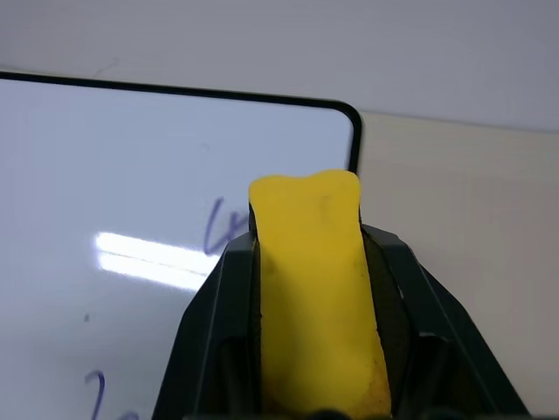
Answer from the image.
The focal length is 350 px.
Find the depth of the surface at <185, 229>.
[A] 4.0 cm [B] 13.9 cm [C] 7.4 cm
[B] 13.9 cm

What depth does the camera see the surface at <310, 228> at?
[A] 13.3 cm [B] 19.0 cm [C] 9.4 cm
[C] 9.4 cm

Depth estimate for the surface at <327, 313>, please.
[A] 17.5 cm [B] 35.5 cm [C] 8.7 cm
[C] 8.7 cm

Going by depth from the camera, is the surface at <279, 236> the nearer one relative to the surface at <430, 302>?
[A] Yes [B] No
[B] No

Please report the distance between the lens and the surface at <442, 331>.
[A] 4.2 cm [B] 6.3 cm
[B] 6.3 cm

How much distance separates the camera from the surface at <376, 269>?
[A] 4.7 cm [B] 8.3 cm
[B] 8.3 cm

Work out how far the surface at <430, 302> is from the surface at <279, 236>.
[A] 1.0 cm [B] 4.0 cm [C] 2.0 cm [D] 7.8 cm
[B] 4.0 cm

